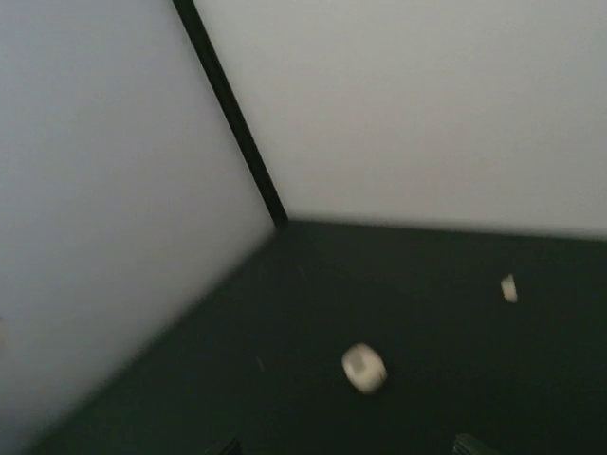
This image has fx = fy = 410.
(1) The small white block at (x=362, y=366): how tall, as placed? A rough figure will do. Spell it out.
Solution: One inch
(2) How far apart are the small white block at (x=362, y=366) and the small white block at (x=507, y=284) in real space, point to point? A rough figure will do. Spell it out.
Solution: Ten inches
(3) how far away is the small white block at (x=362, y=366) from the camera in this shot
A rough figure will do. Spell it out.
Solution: Twenty-one inches
